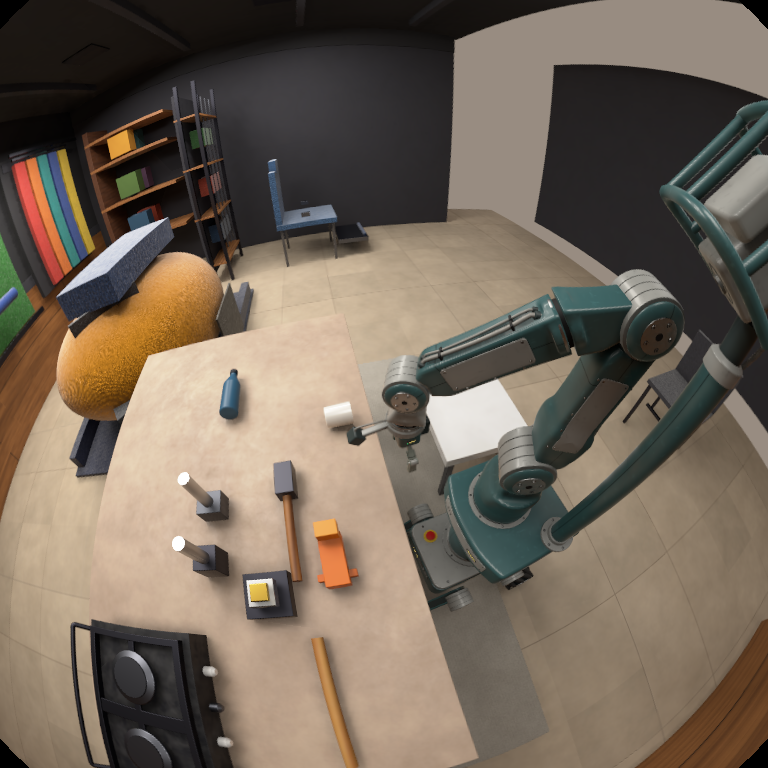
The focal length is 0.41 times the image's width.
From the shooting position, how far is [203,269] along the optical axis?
2044mm

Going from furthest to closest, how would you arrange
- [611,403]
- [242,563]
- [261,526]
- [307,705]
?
1. [261,526]
2. [242,563]
3. [307,705]
4. [611,403]

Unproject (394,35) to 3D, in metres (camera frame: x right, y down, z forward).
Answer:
(0.140, -4.637, 2.325)

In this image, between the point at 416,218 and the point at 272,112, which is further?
the point at 416,218

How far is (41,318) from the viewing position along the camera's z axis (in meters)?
2.008

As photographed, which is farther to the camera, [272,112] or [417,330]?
[272,112]

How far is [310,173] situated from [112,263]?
334.0 centimetres

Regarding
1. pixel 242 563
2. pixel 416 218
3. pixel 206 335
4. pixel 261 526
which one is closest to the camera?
pixel 242 563

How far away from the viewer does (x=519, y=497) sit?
587 mm

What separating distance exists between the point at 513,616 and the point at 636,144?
206.71 inches

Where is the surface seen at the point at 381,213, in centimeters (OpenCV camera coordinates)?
(-3.8, -262.4, 436.9)

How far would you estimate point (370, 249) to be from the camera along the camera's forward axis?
3799mm

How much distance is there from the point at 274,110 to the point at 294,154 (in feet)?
2.418

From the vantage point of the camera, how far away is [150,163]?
2.760 metres

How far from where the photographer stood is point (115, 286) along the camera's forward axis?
126.0 cm

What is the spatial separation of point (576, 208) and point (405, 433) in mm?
5532

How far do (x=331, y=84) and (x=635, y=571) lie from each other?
5635 mm

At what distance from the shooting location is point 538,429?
501mm

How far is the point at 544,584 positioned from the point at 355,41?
18.606 ft

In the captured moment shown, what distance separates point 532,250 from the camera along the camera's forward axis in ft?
12.963

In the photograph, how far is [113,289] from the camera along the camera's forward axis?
124.6 centimetres

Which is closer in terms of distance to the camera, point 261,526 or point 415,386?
point 415,386

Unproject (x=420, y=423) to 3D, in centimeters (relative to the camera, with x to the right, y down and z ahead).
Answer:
(5.8, 6.3, 49.6)
